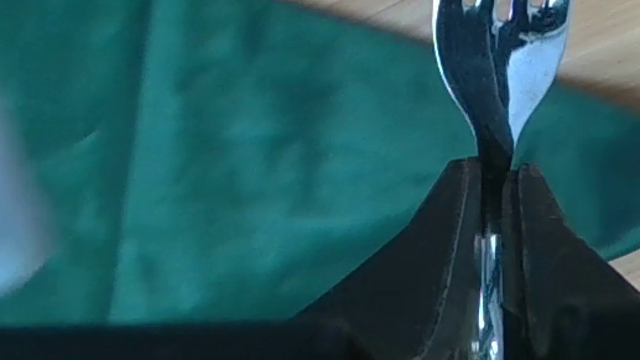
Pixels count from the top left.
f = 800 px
How much is the distance from the fork seen at (472, 51) to the spot at pixel (272, 14)?
A: 51 millimeters
B: 92 millimeters
C: 166 millimeters
D: 300 millimeters
Answer:
C
depth check: the spot at pixel (272, 14) vs the fork seen at (472, 51), which is farther
A: the fork seen at (472, 51)
B: the spot at pixel (272, 14)
Answer:
B
What depth does the camera see the spot at pixel (238, 137) at?
A: 1442 millimeters
B: 671 millimeters
C: 312 millimeters
Answer:
C
how far apart the spot at pixel (88, 312) and the spot at pixel (4, 322)
A: 101 millimeters
B: 47 millimeters
C: 22 millimeters
Answer:
B
